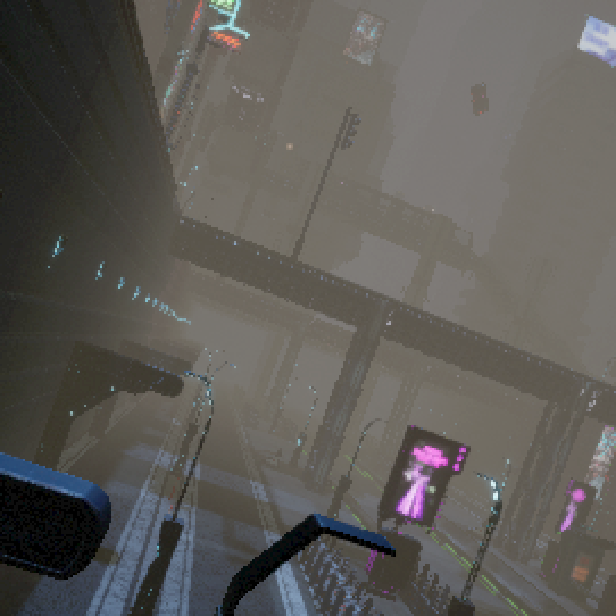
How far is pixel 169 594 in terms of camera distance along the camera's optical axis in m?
17.9

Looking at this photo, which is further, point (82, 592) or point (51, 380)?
point (51, 380)

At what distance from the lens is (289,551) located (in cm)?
451

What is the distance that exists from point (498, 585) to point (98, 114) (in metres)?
31.9

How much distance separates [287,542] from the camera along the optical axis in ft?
15.3

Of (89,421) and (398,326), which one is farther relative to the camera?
(398,326)

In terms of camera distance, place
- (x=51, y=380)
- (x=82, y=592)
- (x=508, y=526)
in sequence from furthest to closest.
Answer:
(x=508, y=526) > (x=51, y=380) > (x=82, y=592)

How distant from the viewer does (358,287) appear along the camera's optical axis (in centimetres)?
4241

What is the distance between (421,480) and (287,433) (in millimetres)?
42555

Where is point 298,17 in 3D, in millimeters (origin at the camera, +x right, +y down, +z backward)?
(-754, -25755, -69316)

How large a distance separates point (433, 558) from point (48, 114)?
34.9 meters

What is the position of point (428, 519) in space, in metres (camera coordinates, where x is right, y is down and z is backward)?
(4.29, 7.59, -25.04)

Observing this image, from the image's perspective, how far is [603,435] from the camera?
63.3 m

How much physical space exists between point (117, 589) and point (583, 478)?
56.1m

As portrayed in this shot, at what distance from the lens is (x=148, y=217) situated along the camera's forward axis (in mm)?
30194

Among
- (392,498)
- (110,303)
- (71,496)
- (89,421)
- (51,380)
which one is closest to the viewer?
(71,496)

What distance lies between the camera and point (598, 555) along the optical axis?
1486 inches

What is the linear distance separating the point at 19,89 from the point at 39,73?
0.78m

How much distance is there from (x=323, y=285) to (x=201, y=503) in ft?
54.5

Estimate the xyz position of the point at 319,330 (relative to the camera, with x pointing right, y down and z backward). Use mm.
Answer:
(1254, 2808, -77202)

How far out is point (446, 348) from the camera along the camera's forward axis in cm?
4309

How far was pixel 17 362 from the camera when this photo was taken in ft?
54.9

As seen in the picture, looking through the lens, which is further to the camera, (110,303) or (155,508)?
(110,303)
